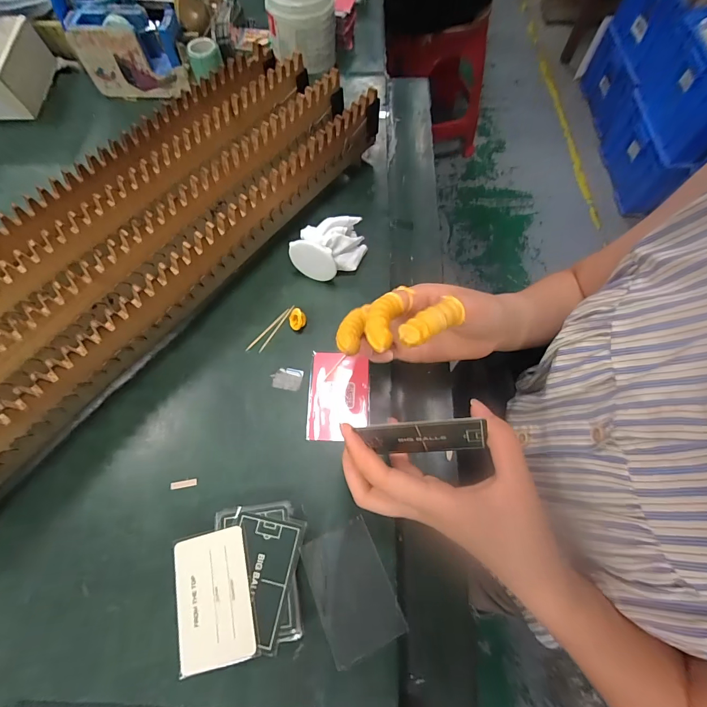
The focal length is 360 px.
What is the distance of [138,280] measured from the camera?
35.8cm

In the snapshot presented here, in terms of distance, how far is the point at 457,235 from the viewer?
136.1cm

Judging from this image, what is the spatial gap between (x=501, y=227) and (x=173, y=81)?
1.213 meters

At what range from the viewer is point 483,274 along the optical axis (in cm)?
126.0

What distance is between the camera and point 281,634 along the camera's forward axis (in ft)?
0.855

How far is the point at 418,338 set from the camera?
0.239m

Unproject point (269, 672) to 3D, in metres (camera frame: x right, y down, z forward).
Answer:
(-0.060, 0.229, 0.261)

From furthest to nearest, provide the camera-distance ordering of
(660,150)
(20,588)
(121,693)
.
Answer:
(660,150)
(20,588)
(121,693)

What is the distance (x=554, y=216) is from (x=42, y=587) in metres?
1.676

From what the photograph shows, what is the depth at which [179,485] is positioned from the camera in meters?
0.316

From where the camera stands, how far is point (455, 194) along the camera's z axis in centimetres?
145.0

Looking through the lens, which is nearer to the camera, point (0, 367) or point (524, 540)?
point (524, 540)

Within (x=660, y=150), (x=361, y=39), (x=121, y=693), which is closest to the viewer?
(x=121, y=693)

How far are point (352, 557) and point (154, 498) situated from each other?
0.574 ft

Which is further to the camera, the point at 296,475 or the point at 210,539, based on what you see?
the point at 296,475

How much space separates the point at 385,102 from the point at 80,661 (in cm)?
68.3

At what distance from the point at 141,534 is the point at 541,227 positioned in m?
1.544

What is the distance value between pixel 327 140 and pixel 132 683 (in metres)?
0.496

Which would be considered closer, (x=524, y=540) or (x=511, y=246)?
(x=524, y=540)

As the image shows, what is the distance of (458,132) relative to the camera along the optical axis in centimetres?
137.3

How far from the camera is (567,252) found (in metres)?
1.319

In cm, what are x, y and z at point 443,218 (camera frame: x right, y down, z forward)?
(34.3, -51.5, 138.1)

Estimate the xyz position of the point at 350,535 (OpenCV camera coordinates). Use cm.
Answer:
(-0.2, 15.0, 30.0)
